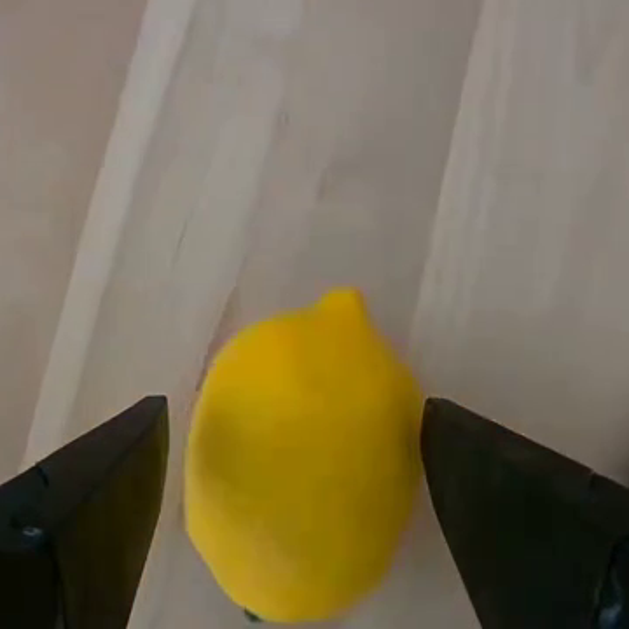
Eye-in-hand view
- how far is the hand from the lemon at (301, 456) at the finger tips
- 0.7cm
